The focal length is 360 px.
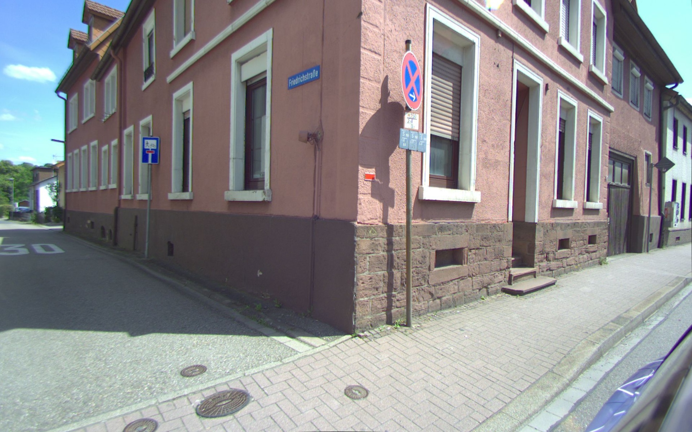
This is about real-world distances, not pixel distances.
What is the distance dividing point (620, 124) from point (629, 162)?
208 centimetres

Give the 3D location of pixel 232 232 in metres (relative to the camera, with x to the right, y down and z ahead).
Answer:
(-1.74, 0.32, 5.72)

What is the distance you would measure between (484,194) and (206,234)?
4.76m

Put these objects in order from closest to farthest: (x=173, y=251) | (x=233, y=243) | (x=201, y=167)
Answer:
(x=233, y=243) → (x=201, y=167) → (x=173, y=251)

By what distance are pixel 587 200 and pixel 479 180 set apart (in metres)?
5.03

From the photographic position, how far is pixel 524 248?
22.4 ft

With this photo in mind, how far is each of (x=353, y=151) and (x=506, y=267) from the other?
3.62 meters

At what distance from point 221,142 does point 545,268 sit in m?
6.50

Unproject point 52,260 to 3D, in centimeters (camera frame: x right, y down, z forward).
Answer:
(-657, 106, 814)

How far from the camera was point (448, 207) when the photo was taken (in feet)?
15.7

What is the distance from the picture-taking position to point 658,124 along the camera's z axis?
46.1 ft

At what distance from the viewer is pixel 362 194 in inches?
146

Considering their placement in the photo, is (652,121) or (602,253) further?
(652,121)

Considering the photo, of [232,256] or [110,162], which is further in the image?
[110,162]

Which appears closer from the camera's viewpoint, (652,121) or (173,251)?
(173,251)

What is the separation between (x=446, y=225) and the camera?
4662 mm

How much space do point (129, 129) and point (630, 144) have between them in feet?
52.8

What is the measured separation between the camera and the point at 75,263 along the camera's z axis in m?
7.72

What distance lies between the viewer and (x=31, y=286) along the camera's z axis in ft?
18.0

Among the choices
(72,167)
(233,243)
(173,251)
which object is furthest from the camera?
(72,167)

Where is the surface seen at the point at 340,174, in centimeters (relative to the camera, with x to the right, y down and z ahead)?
(-2, -40, 393)

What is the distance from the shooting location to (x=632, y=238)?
41.4ft

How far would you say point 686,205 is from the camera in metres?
17.2
